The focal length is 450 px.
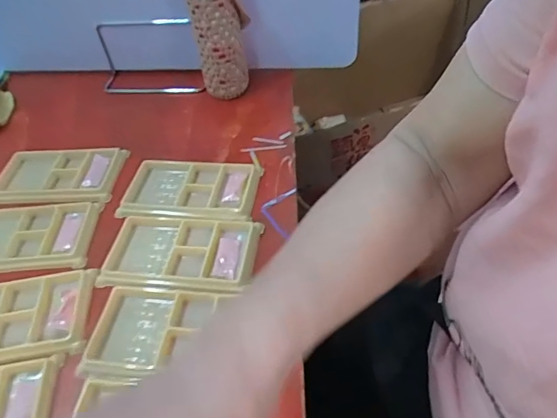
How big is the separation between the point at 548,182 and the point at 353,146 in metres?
0.534

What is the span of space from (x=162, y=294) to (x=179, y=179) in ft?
0.513

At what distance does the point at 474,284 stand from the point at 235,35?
420 mm

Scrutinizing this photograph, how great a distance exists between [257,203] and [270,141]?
104mm

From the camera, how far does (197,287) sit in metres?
0.384

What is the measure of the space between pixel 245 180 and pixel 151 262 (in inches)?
5.18

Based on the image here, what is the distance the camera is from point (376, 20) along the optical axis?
102.8 centimetres

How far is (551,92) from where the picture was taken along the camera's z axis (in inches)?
8.12

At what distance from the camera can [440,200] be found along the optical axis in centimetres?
30.1

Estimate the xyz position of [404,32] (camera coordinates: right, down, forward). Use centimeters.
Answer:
(31.7, -44.5, 112.4)

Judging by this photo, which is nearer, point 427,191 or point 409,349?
point 427,191

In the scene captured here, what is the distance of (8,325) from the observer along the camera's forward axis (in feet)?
1.233

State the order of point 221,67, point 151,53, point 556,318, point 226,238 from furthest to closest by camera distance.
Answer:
point 151,53, point 221,67, point 226,238, point 556,318

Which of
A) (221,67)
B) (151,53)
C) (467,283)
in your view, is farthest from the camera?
(151,53)

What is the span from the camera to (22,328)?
0.372 m

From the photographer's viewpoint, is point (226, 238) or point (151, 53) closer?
point (226, 238)

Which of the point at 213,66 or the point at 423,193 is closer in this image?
the point at 423,193

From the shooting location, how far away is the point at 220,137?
536mm

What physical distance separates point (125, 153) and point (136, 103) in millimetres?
123

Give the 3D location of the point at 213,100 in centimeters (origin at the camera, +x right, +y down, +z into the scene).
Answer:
(-8.5, -14.2, 58.5)

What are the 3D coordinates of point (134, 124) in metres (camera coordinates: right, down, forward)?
(-0.187, -0.109, 0.579)

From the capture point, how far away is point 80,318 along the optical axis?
371mm

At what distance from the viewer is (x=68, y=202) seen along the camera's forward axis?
18.45 inches
